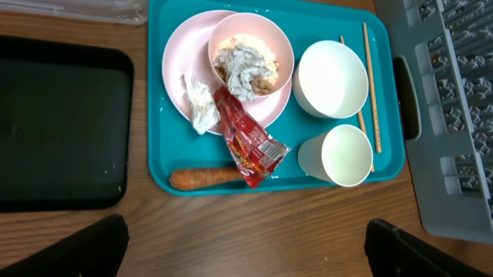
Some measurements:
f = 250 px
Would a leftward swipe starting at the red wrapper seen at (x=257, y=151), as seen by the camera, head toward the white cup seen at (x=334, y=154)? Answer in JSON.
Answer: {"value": "no"}
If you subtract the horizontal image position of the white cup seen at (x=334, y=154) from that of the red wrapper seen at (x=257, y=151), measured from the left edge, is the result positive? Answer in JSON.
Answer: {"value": "no"}
